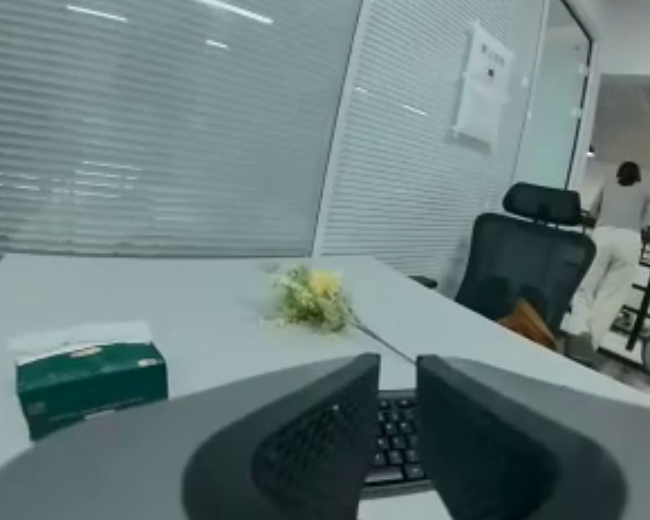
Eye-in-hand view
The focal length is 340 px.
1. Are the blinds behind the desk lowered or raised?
The blinds are lowered.
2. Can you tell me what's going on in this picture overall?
This looks like an office, with a pale desk holding a green box, a small bunch of flowers and a black keyboard seen between the dark gripper fingers. Behind the desk are glass panels with blinds and a black office chair. A person in light clothing is in the background on the right.
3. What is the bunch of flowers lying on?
The pale desk.
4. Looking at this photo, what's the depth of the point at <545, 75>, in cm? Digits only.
141.4
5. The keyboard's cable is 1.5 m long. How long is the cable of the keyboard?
1.5 m
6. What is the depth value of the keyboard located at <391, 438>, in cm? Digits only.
37.0
